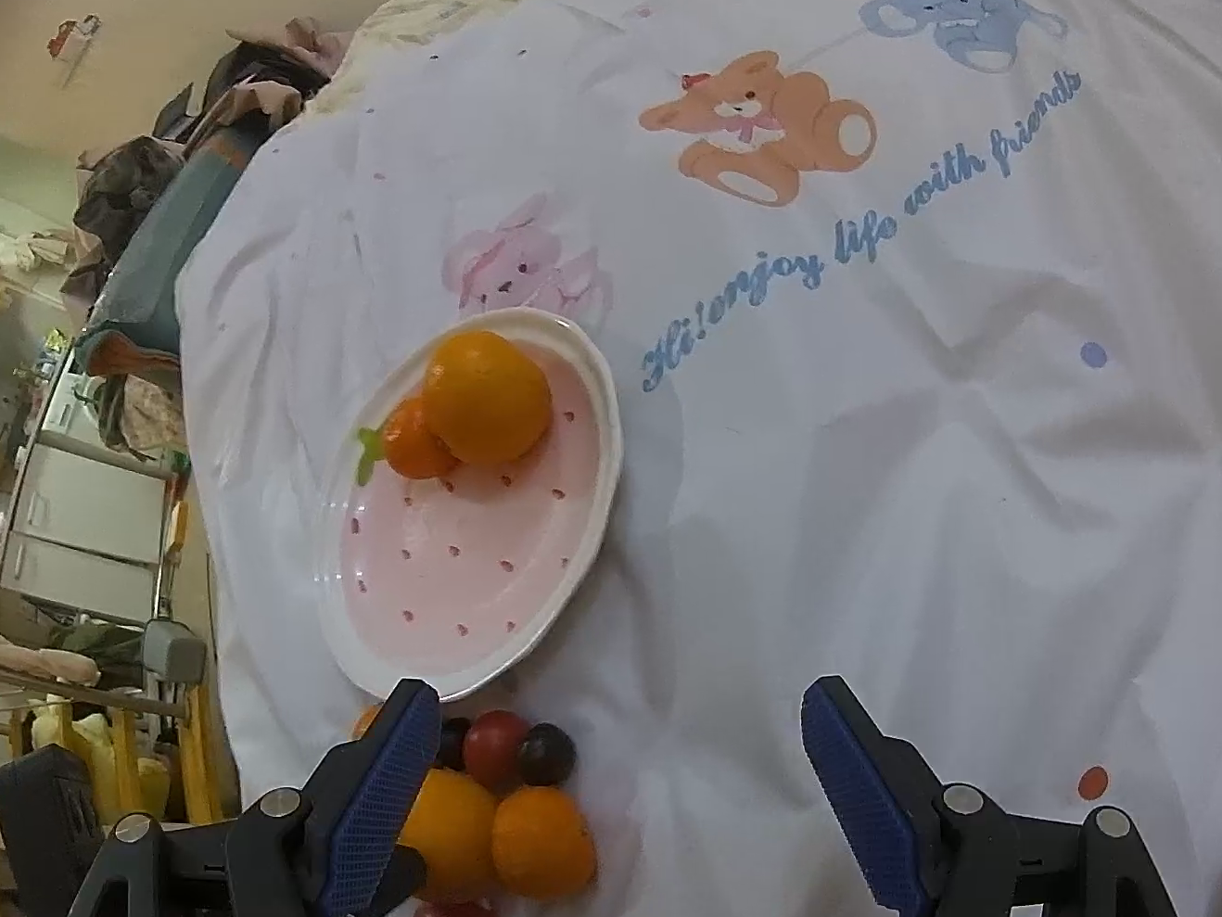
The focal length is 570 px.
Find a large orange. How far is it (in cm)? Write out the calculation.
Position in the image: (486, 394)
Endpoints: (441, 440), (526, 355)
Size in pixels = sqrt((526 - 441)^2 + (440 - 355)^2) = 120 px
Actual size: about 5.2 cm
Distance from the camera = focal length * actual size / size in pixels = 570 * 5.2 / 120 = 24.7 cm
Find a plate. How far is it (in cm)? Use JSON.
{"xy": [445, 578], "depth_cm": 27.1}
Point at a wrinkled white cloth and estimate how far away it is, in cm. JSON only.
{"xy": [1026, 461], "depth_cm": 14.9}
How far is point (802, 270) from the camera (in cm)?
20.2
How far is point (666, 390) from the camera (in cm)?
22.3
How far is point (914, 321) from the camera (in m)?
0.181
